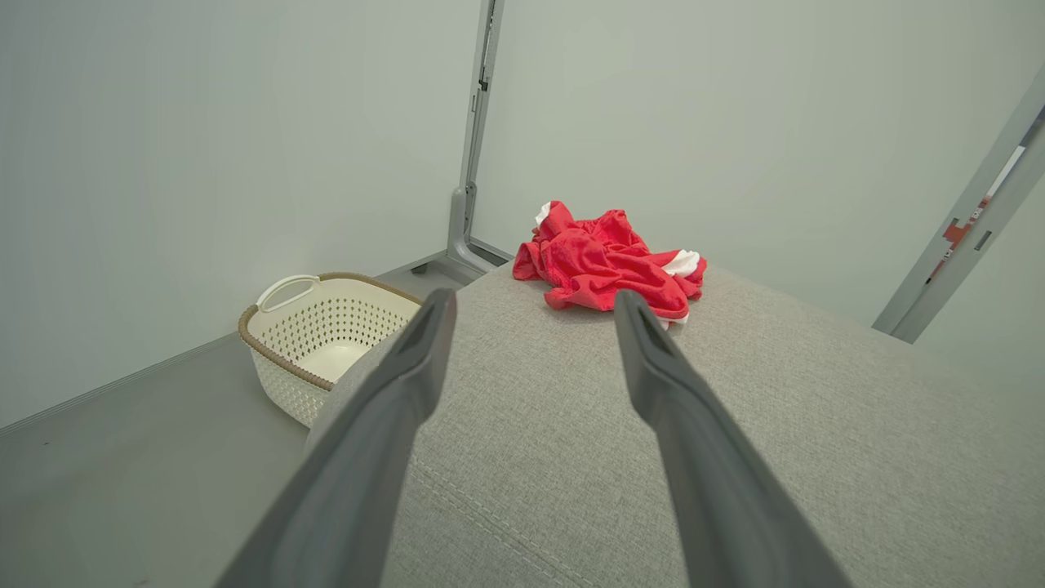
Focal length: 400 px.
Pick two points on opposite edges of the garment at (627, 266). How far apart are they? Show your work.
Actual span ≈ 21.2 cm
Edge pixels: (519, 247), (702, 280)
Apparent span = √((702 - 519)² + (280 - 247)²) = 186 px
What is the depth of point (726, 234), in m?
0.82
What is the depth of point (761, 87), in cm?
71.2
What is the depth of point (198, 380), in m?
0.60
